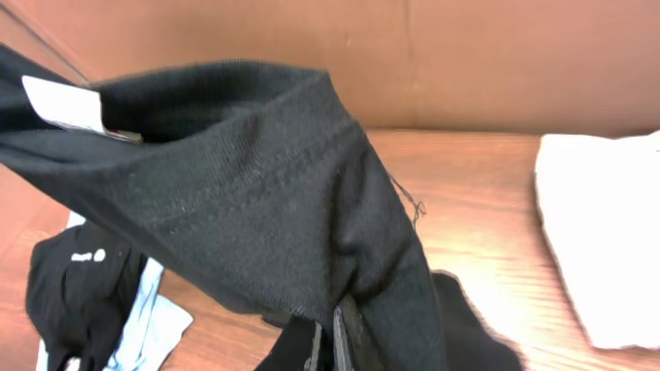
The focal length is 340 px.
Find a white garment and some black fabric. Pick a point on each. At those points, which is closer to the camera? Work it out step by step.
White garment: pixel (596, 171), depth ≈ 45.5 cm
Black fabric: pixel (80, 292), depth ≈ 66.9 cm
Compare the depths: 45.5 < 66.9
Answer: white garment
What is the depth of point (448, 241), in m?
0.558
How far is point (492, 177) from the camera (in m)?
0.605
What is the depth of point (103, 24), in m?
0.665
